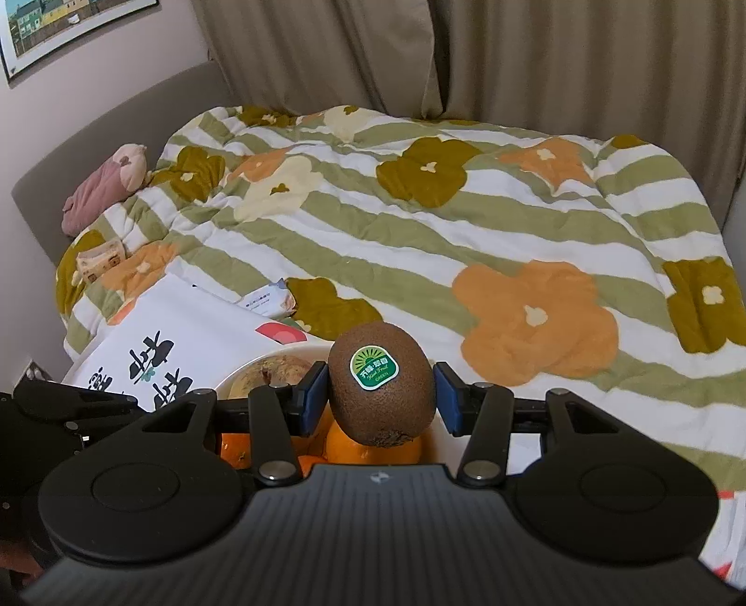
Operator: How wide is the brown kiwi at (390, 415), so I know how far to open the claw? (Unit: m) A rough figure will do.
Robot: 0.04
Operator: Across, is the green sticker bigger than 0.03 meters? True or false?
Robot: False
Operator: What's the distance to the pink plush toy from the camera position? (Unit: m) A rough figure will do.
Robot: 0.86
